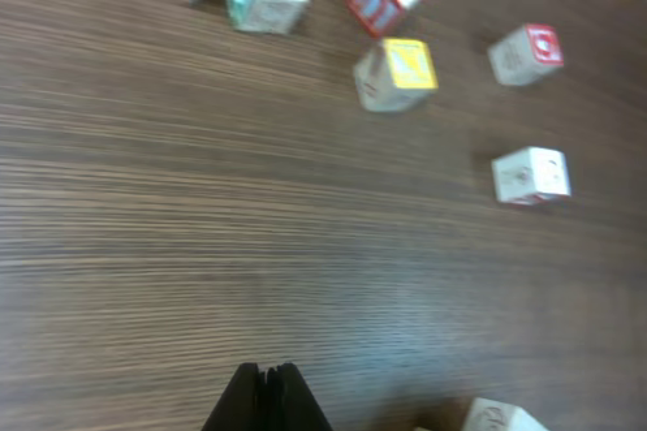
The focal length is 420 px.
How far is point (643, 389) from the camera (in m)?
0.314
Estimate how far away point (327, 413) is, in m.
0.213
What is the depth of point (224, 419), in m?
0.067
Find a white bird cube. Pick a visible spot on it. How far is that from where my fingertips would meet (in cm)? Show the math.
Where the fingertips would meet: pixel (268, 384), depth ~ 9.5 cm
White bird cube: pixel (525, 56), depth ~ 29.3 cm
Forward = object depth - fingertip depth = 29.3 - 9.5 = 19.8 cm
Right of the fingertips ~ 17.8 cm
Down from the fingertips ~ -15.9 cm
Distance = sqrt(forward**2 + right**2 + down**2) = sqrt(19.8**2 + 17.8**2 + (-15.9)**2) = 31.0 cm
